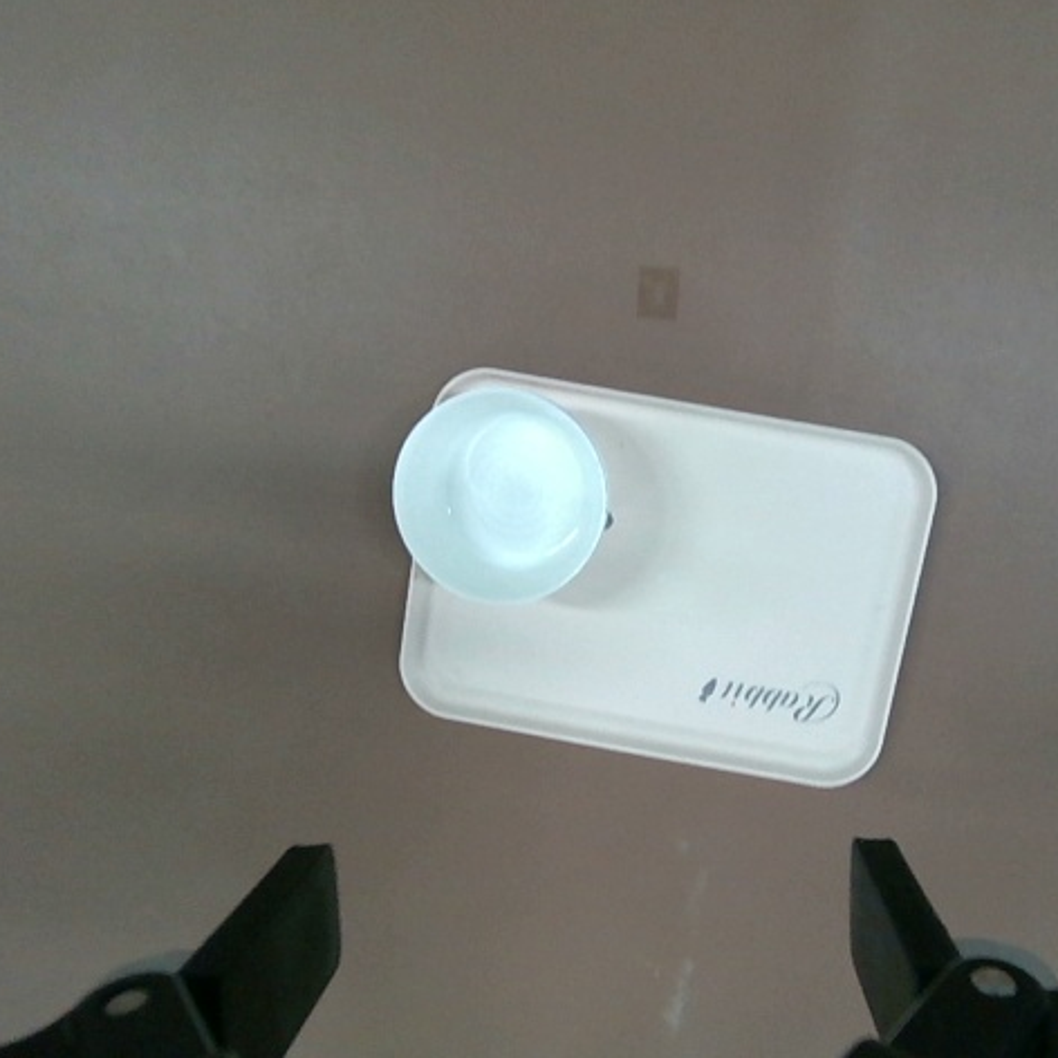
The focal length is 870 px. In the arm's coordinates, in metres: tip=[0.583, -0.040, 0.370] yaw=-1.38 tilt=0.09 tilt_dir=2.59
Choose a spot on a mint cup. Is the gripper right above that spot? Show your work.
Mint cup: pixel (498, 480)
Spot straight below the gripper: (672, 537)
Gap right in the picture ≈ -0.102 m
Gap up in the picture ≈ 0.037 m
Picture right, in the arm's axes = (cos(yaw), sin(yaw)) = (cos(-1.38), sin(-1.38)) = (0.190, -0.982)
Picture up, in the arm's axes = (-sin(yaw), cos(yaw)) = (0.982, 0.190)
Move = gap right · picture right + gap up · picture up = -0.102 · (0.190, -0.982) + 0.037 · (0.982, 0.190) = (0.017, 0.107) m
Goal = tip + move = (0.583, -0.040) + (0.017, 0.107) = (0.600, 0.067) m
Distance to move = √(0.017² + 0.107²) = 0.108 m
Lined up (within 0.02 m)? 0.108 ≥ 0.02, so no
